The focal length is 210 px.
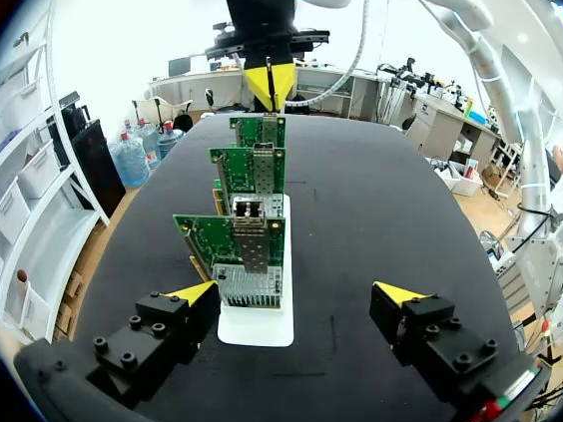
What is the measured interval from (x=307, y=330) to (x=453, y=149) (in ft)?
7.493

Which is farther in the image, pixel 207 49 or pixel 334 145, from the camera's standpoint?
pixel 334 145

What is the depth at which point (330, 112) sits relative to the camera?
2.663 meters

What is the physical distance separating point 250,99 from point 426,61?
2.662 m

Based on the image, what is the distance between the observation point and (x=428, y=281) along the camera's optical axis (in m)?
0.231

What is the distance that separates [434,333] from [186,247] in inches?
11.37

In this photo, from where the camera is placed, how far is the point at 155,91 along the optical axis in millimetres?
2073

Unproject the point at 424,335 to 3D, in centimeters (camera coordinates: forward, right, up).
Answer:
(5.3, 5.1, -4.6)

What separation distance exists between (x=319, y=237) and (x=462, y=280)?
9.76 inches

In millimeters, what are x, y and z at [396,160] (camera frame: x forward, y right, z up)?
(461, 289, 129)

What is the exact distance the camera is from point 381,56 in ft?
6.574

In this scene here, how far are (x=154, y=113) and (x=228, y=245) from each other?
2099 mm

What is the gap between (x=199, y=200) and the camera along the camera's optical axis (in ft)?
1.113

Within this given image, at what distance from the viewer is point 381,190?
37.3 cm

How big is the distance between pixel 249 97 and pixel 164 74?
1.332 metres

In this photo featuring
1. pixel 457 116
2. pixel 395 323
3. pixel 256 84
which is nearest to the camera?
pixel 395 323

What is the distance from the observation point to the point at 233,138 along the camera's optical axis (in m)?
0.504

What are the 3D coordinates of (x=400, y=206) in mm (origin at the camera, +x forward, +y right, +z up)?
(342, 219, 9)

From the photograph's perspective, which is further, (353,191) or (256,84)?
(353,191)

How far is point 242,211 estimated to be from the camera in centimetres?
10.0

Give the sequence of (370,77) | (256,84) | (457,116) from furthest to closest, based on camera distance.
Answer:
1. (370,77)
2. (457,116)
3. (256,84)

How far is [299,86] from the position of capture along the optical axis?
2368 millimetres

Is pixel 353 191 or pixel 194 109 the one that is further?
pixel 194 109
